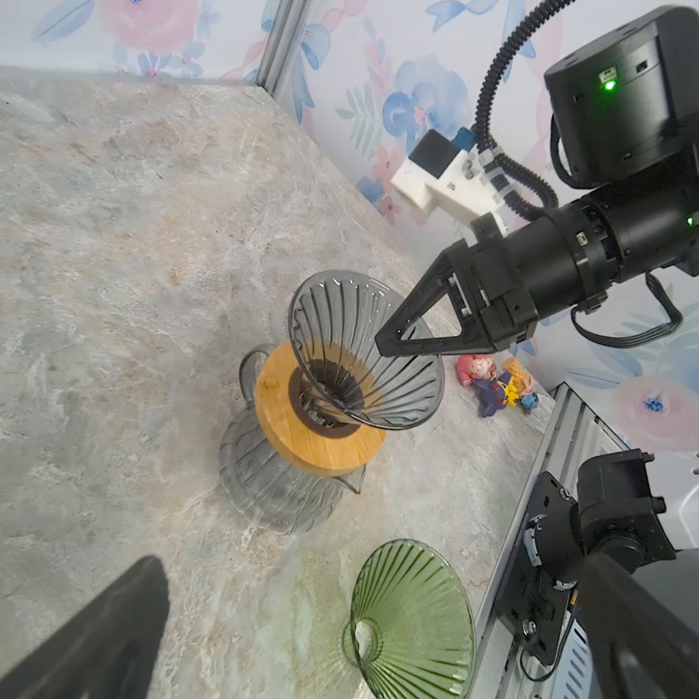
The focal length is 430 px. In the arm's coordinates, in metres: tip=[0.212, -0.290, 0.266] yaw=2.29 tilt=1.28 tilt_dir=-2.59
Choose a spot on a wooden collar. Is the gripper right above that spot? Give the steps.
Wooden collar: pixel (300, 444)
Going straight down, the gripper lands: below the image
Offset right in the image ≈ 0.029 m
Offset up in the image ≈ 0.115 m
Image right, in the arm's axes = (cos(yaw), sin(yaw)) = (cos(2.29), sin(2.29)) = (-0.659, 0.752)
Image up, in the arm's axes = (-sin(yaw), cos(yaw)) = (-0.752, -0.659)
Move = offset right × image right + offset up × image up = 0.029 × (-0.659, 0.752) + 0.115 × (-0.752, -0.659) = (-0.106, -0.054) m
Goal = tip + move = (0.212, -0.290) + (-0.106, -0.054) = (0.106, -0.344) m
Distance to move = √((-0.106)² + (-0.054)²) = 0.119 m
Lined up (within 0.02 m)? 0.119 ≥ 0.02, so no
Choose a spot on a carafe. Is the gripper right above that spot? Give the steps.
Carafe: pixel (265, 495)
Going straight down, the gripper lands: below the image
Offset right in the image ≈ 0.028 m
Offset up in the image ≈ 0.110 m
Image right, in the arm's axes = (cos(yaw), sin(yaw)) = (cos(2.29), sin(2.29)) = (-0.659, 0.752)
Image up, in the arm's axes = (-sin(yaw), cos(yaw)) = (-0.752, -0.659)
Move = offset right × image right + offset up × image up = 0.028 × (-0.659, 0.752) + 0.110 × (-0.752, -0.659) = (-0.101, -0.051) m
Goal = tip + move = (0.212, -0.290) + (-0.101, -0.051) = (0.111, -0.341) m
Distance to move = √((-0.101)² + (-0.051)²) = 0.113 m
Lined up (within 0.02 m)? 0.113 ≥ 0.02, so no
